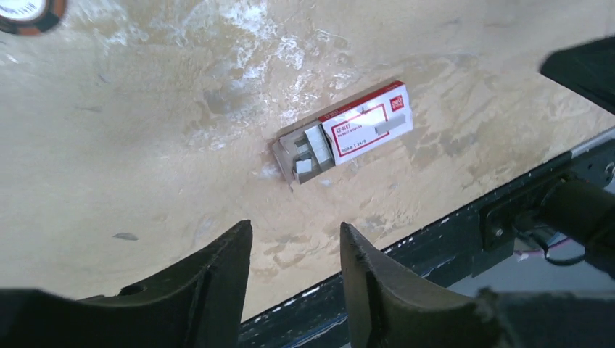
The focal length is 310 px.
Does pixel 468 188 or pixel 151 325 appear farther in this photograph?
pixel 468 188

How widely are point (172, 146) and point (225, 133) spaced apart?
33mm

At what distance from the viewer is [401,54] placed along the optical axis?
22.4 centimetres

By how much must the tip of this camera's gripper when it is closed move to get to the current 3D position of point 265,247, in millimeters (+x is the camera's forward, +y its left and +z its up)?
(116, 32, -36)

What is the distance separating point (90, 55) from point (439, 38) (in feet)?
0.735

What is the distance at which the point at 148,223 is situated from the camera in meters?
0.217

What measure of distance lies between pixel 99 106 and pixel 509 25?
297 millimetres

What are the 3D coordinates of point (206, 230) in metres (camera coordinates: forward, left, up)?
(0.236, 0.081, -0.041)

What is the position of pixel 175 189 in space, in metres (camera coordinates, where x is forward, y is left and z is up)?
(0.212, 0.093, -0.009)

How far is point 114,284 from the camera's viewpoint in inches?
9.05

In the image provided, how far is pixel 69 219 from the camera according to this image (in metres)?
0.197

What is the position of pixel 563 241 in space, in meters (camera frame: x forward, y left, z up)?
(0.357, -0.291, -0.075)

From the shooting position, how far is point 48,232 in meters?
0.196

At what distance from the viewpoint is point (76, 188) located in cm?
18.9

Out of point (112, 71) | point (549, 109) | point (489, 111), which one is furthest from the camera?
point (549, 109)

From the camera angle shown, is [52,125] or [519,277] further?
[519,277]

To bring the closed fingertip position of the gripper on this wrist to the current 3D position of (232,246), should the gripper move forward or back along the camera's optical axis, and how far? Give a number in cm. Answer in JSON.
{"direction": "back", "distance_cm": 4.1}

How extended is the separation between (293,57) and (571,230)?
34.3 centimetres

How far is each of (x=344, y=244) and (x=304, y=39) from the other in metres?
0.137

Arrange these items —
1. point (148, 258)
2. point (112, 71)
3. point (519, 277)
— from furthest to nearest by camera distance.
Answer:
point (519, 277), point (148, 258), point (112, 71)

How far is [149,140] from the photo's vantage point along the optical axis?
0.191 metres

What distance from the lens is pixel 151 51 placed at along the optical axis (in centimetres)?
17.0

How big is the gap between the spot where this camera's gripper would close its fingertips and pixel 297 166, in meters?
0.088

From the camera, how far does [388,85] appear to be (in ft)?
0.756

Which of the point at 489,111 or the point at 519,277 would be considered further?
the point at 519,277

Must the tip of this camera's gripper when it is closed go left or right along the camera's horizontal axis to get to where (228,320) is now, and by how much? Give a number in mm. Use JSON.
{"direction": "left", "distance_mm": 20}

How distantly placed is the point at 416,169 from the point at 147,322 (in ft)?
0.867
